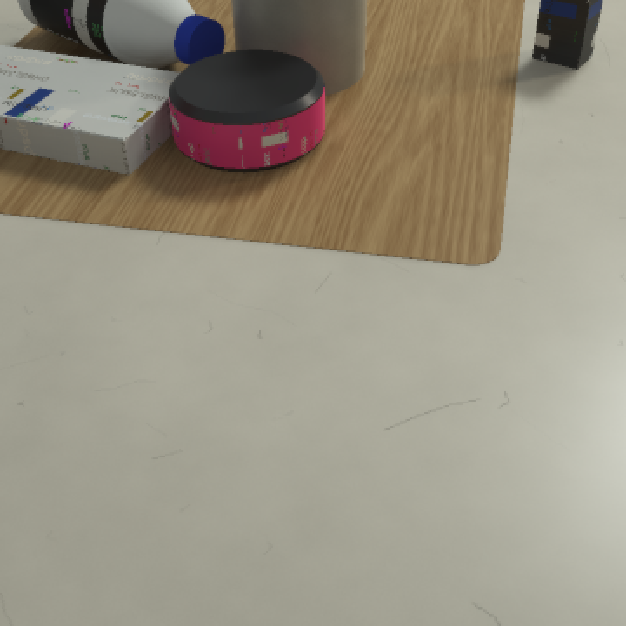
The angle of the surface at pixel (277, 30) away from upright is 1°.
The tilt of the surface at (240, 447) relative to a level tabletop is 0°.
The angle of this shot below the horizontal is 40°.
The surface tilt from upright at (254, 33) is 1°.
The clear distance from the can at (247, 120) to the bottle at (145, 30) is 0.8 in.
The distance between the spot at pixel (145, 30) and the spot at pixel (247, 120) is 5.2 in.
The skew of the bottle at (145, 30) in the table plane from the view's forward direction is 47°.
